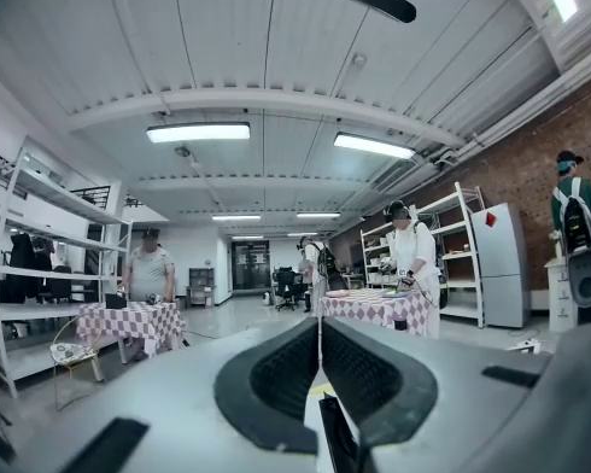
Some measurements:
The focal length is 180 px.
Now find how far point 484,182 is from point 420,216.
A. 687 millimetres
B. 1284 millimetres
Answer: B
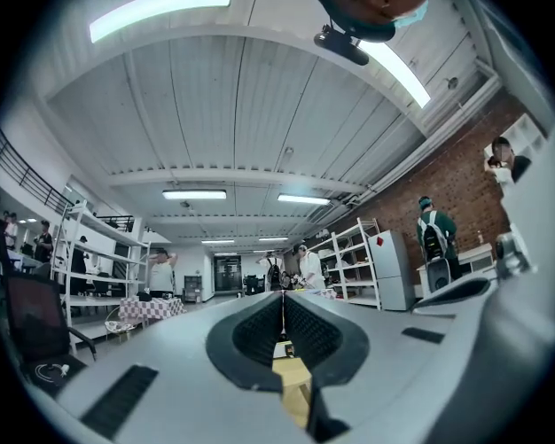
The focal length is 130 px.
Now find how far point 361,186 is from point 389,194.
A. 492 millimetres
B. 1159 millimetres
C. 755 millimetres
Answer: C
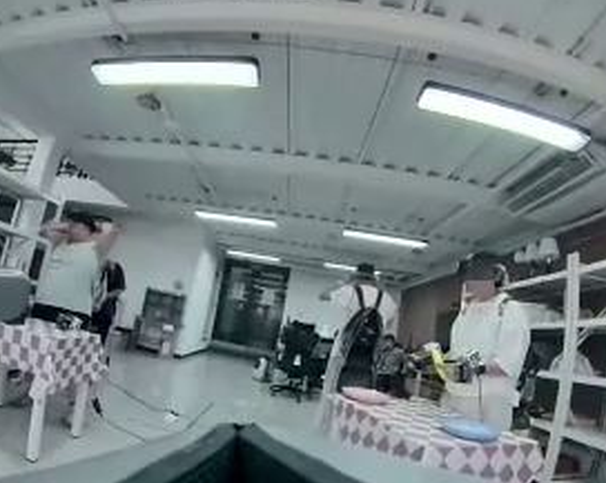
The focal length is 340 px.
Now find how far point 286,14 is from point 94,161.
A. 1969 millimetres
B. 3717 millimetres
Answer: B
